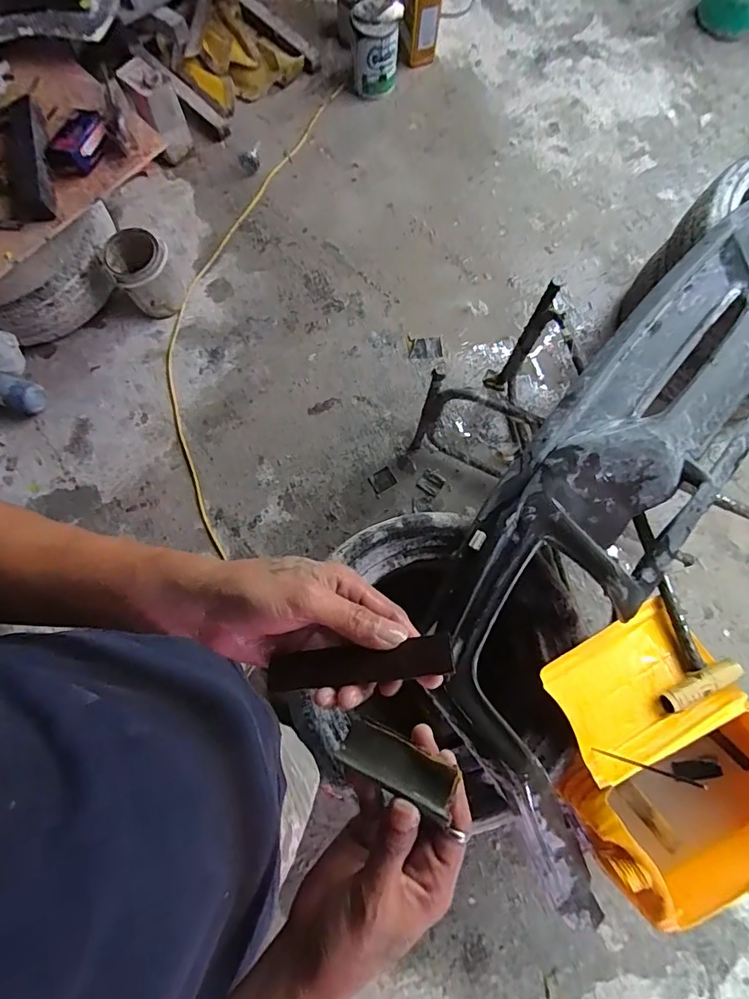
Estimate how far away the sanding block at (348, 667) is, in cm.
29.9
